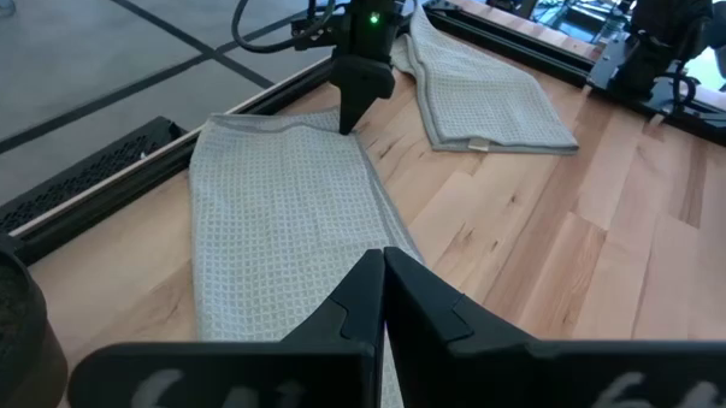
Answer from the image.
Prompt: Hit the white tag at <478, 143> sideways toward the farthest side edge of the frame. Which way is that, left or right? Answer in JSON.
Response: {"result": "left"}

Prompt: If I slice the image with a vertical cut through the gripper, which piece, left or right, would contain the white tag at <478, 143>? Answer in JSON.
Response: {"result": "right"}

